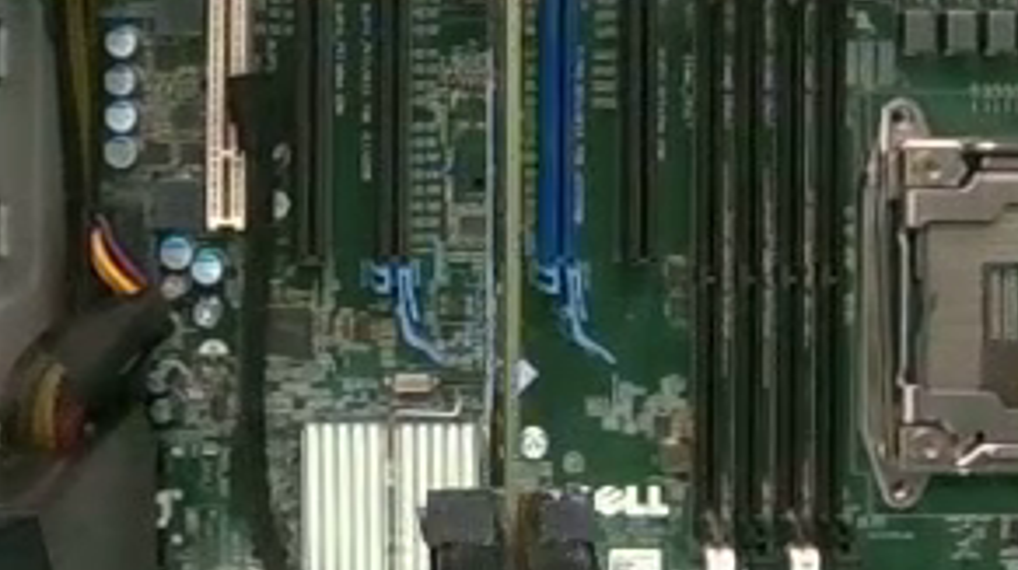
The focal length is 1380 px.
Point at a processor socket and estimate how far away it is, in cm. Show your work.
Position in the image: (1016, 257)
Edge pixels: (1014, 141), (1014, 473)
Span in pixels = 473 - 141 = 332 px
True span: about 8.4 cm
Distance from the camera = focal length * true span / span in pixels = 1380 * 8.4 / 332 = 34.9 cm
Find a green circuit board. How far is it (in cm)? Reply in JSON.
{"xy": [449, 354], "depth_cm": 35.1}
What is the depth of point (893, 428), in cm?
34.7
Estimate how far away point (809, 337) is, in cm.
34.9
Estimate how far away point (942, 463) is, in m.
0.34
